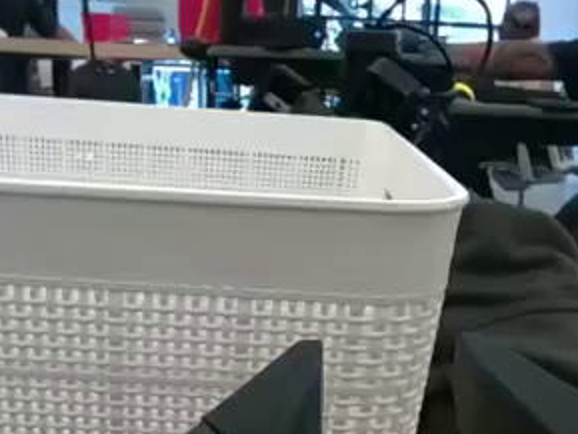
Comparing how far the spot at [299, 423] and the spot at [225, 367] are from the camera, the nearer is the spot at [299, 423].
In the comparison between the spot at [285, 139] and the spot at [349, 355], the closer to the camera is the spot at [349, 355].
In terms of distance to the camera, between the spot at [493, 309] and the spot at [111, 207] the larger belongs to the spot at [493, 309].
